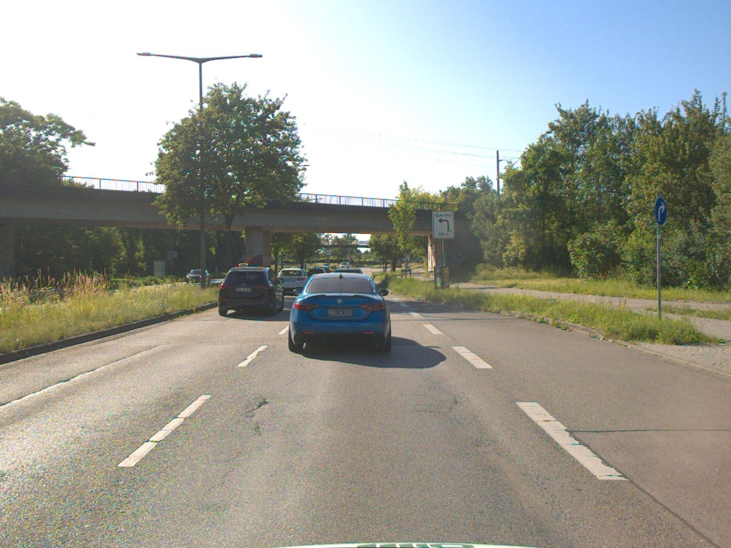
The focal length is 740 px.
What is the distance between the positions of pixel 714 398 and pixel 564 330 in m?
9.28

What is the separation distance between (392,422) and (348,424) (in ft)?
1.59

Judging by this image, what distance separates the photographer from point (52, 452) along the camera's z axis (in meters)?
6.31

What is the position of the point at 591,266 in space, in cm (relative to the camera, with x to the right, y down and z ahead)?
(1070, -33, 3468)

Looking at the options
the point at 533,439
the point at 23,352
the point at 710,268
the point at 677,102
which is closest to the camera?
the point at 533,439

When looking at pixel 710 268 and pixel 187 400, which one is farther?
pixel 710 268

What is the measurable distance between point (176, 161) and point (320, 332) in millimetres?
28133

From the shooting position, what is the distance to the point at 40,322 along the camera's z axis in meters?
15.6

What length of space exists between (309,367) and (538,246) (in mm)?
48835

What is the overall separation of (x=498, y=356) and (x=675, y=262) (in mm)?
17562

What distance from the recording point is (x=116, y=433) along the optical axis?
684 cm

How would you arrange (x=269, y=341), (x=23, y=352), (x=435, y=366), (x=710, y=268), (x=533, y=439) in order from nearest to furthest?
(x=533, y=439) < (x=435, y=366) < (x=23, y=352) < (x=269, y=341) < (x=710, y=268)

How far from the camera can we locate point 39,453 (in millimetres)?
6253

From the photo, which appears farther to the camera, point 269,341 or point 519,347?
point 269,341

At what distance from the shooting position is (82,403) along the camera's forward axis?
340 inches

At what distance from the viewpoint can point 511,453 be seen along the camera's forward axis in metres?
6.41

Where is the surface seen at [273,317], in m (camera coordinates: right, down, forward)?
(-2.90, 1.30, 23.24)

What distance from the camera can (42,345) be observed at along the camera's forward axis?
13.5 meters

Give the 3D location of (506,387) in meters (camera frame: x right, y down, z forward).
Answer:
(1.85, 1.42, 9.69)

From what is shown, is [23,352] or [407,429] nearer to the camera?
[407,429]

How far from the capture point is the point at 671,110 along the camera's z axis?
1244 inches

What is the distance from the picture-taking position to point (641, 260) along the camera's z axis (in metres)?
30.1

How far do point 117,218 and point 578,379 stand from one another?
43270mm
